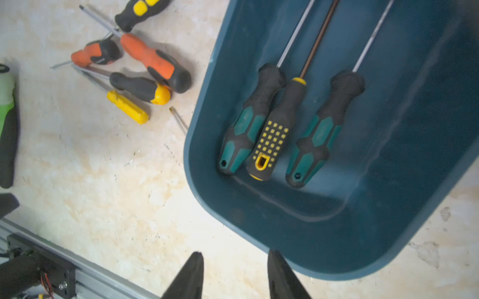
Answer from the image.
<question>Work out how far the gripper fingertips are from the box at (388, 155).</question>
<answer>About 143 millimetres from the box at (388, 155).</answer>
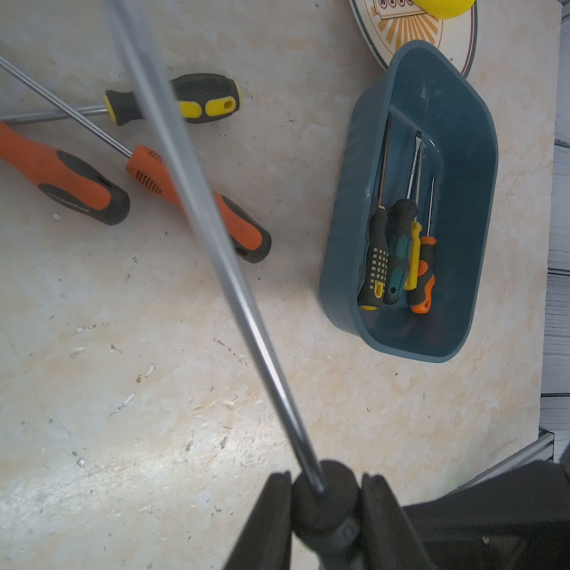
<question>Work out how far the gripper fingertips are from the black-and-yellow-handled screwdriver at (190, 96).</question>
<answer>About 217 millimetres from the black-and-yellow-handled screwdriver at (190, 96).</answer>
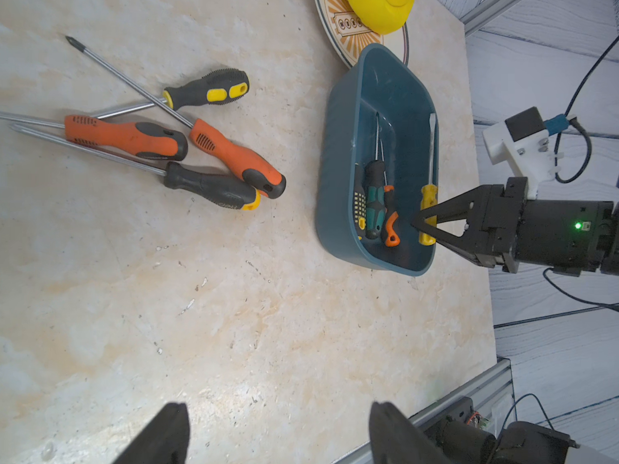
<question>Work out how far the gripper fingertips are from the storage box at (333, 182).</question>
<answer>About 251 millimetres from the storage box at (333, 182).</answer>
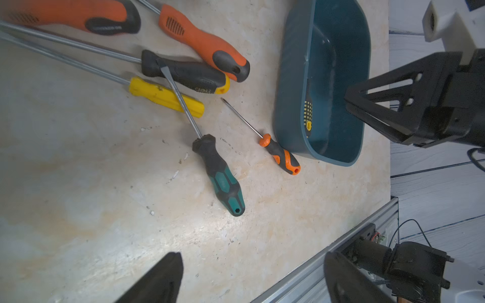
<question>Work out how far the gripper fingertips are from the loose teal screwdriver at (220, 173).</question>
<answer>About 100 millimetres from the loose teal screwdriver at (220, 173).</answer>
